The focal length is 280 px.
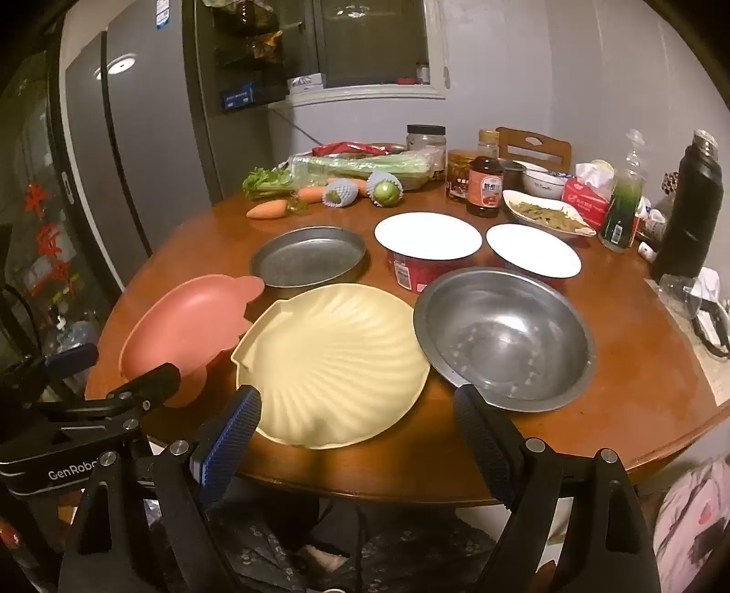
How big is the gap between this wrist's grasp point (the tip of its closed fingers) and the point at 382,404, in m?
0.057

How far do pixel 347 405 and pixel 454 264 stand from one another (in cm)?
15.1

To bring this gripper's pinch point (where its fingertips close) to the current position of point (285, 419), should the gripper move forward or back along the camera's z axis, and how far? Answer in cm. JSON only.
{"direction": "forward", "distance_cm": 4.1}

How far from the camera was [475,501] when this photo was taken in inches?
5.25

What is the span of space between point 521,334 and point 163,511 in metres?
0.268

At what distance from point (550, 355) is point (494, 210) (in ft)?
1.028

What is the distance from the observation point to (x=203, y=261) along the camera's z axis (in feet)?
1.243

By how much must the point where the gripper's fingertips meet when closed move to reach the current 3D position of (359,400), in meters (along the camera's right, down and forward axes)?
(-0.002, 0.025, 0.059)

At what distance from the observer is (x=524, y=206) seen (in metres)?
0.428

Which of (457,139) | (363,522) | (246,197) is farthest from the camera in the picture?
(457,139)

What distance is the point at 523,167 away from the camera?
522 millimetres

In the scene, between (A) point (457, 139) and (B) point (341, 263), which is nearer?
(B) point (341, 263)

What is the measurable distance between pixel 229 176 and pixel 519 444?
1.221 meters

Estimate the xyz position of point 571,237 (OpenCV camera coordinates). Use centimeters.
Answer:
(33.5, -11.8, 34.2)

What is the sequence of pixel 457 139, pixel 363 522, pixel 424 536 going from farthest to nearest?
1. pixel 457 139
2. pixel 363 522
3. pixel 424 536

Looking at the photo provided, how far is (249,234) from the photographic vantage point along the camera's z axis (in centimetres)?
43.2

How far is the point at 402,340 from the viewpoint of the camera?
0.706ft

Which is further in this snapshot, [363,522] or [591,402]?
[363,522]

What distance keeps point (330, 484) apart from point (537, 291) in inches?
8.92

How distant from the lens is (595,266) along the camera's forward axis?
312 mm

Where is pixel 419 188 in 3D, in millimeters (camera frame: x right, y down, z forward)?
(127, -266, 556)

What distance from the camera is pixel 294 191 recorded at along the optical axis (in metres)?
0.540

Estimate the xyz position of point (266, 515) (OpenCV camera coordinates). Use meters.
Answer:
(-0.112, 0.243, 0.258)

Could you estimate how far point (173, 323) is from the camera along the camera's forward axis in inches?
10.16

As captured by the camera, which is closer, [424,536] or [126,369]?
[126,369]

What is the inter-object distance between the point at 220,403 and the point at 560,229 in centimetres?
51.4

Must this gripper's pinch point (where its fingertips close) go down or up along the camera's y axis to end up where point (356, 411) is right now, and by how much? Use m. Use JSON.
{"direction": "down", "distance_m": 0.030}
